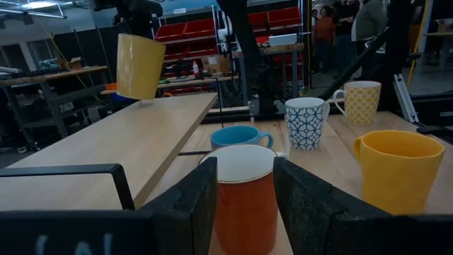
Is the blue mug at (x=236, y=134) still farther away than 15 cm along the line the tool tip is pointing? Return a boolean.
True
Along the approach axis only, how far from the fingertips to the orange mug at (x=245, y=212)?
9.4 cm
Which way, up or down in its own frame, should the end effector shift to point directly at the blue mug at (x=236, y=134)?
Down
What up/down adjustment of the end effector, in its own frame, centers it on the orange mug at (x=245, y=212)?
Down by 10.3 cm
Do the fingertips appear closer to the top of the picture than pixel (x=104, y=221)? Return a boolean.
True
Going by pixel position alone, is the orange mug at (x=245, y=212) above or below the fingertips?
Below
